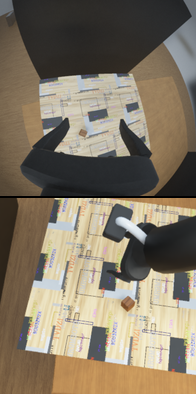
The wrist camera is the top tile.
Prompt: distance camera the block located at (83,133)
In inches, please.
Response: Looks like 11.7 inches.

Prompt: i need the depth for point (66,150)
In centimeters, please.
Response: It's about 28.2 centimeters away.

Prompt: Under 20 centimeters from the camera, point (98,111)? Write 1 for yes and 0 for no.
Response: 0

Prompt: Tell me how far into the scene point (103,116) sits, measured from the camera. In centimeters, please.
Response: The depth is 36.2 centimeters.

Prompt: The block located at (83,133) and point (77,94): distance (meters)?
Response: My estimate is 0.150 meters.

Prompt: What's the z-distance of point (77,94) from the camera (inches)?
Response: The depth is 13.9 inches.

